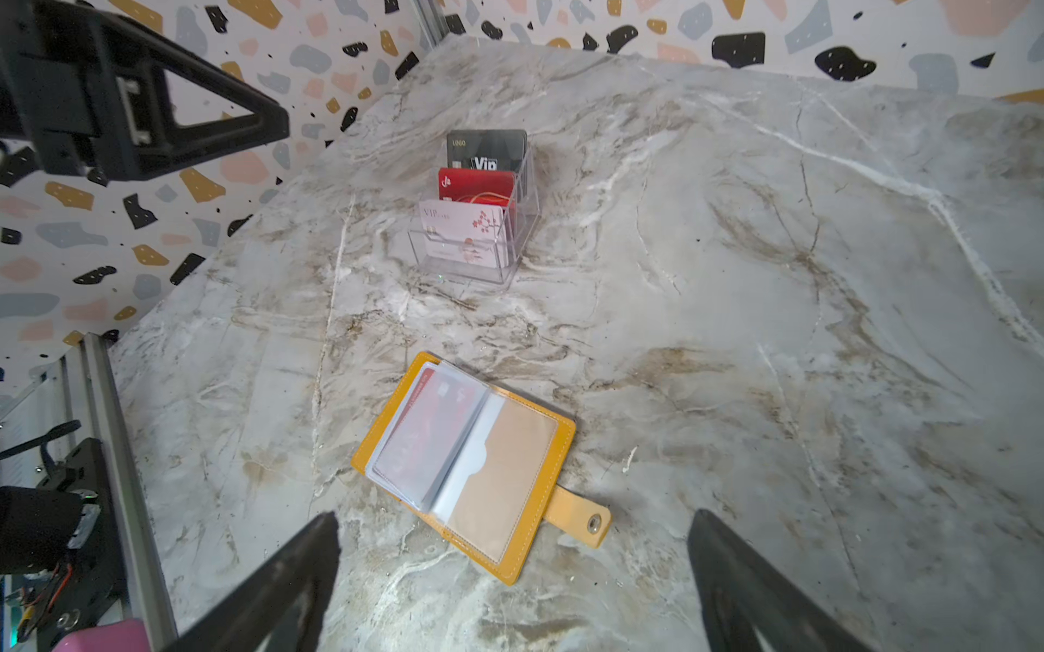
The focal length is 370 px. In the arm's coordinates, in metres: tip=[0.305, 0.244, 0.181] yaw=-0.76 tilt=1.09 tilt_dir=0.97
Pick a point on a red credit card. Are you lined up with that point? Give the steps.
Red credit card: pixel (480, 186)
Spot straight below the gripper: (588, 563)
Error right in the picture ≈ -0.057 m
Error up in the picture ≈ 0.279 m
Picture right, in the arm's axes = (cos(yaw), sin(yaw)) = (cos(-0.76), sin(-0.76)) = (0.725, -0.689)
Picture up, in the arm's axes = (-sin(yaw), cos(yaw)) = (0.689, 0.725)
Move = error right * picture right + error up * picture up = -0.057 * (0.725, -0.689) + 0.279 * (0.689, 0.725) = (0.151, 0.242) m
Target = tip + move = (0.305, 0.244) + (0.151, 0.242) = (0.456, 0.486) m
Length of the move = sqrt(0.151^2 + 0.242^2) = 0.285 m
Lined up (within 0.02 m)? 0.285 >= 0.02, so no
